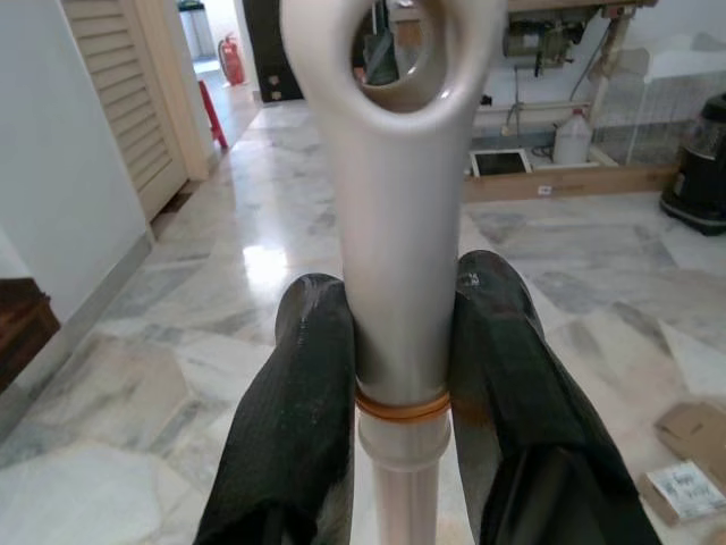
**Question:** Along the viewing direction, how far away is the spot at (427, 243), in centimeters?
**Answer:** 7.4 cm

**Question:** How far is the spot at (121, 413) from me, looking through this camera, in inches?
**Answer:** 41.6 in

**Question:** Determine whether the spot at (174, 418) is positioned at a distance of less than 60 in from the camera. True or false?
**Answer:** true

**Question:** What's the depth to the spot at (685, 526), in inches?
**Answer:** 29.9 in

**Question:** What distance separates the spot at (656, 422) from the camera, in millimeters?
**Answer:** 920 mm

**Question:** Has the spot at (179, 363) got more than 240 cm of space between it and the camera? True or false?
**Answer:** false

